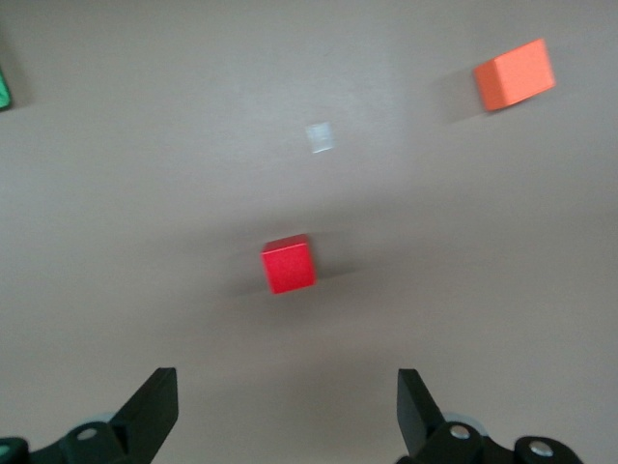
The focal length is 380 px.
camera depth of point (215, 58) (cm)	40.1
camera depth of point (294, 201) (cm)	43.5
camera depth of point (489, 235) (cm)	45.0
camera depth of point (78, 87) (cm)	40.2
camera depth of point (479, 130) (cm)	42.5
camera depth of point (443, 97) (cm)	41.6
